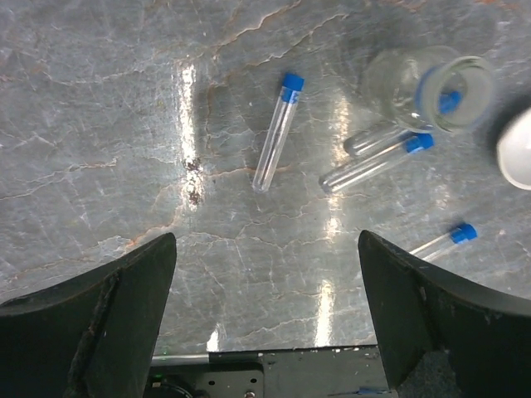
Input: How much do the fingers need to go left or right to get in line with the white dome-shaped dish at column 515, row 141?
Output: Estimate: 176 mm to the right.
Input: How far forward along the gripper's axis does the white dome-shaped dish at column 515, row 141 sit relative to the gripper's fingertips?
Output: Roughly 97 mm.
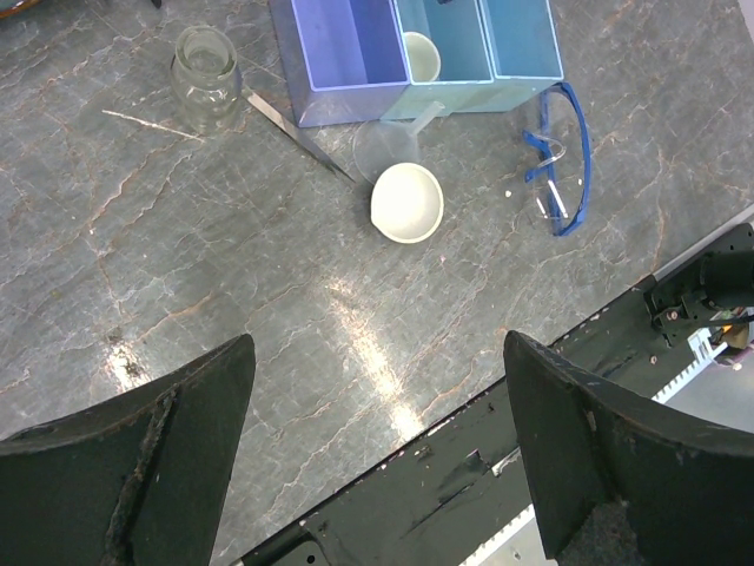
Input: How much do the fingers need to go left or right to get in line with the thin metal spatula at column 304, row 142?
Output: Estimate: 62 mm to the left.
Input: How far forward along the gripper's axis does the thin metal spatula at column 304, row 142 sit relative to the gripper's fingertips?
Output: Roughly 247 mm.
